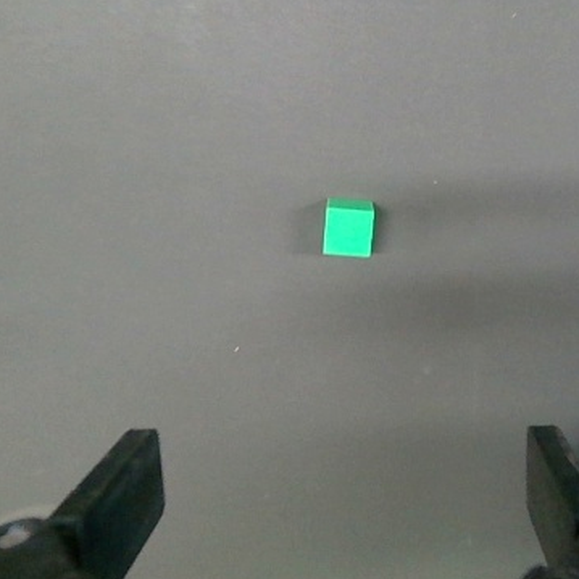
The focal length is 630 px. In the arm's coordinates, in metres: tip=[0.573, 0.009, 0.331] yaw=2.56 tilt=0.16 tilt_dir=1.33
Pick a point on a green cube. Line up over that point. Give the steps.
Green cube: pixel (350, 216)
Going straight down, the gripper lands at: (349, 218)
Error right in the image ≈ 0.002 m
Error up in the image ≈ 0.001 m
Image right, in the arm's axes = (cos(yaw), sin(yaw)) = (cos(2.56), sin(2.56)) = (-0.836, 0.549)
Image up, in the arm's axes = (-sin(yaw), cos(yaw)) = (-0.549, -0.836)
Move = error right * image right + error up * image up = 0.002 * (-0.836, 0.549) + 0.001 * (-0.549, -0.836) = (-0.002, 0.000) m
New position = tip + move = (0.573, 0.009) + (-0.002, 0.000) = (0.571, 0.009) m
Distance to move = sqrt((-0.002)^2 + 0.000^2) = 0.002 m
Already lined up (within 0.02 m)? 0.002 < 0.02, so yes
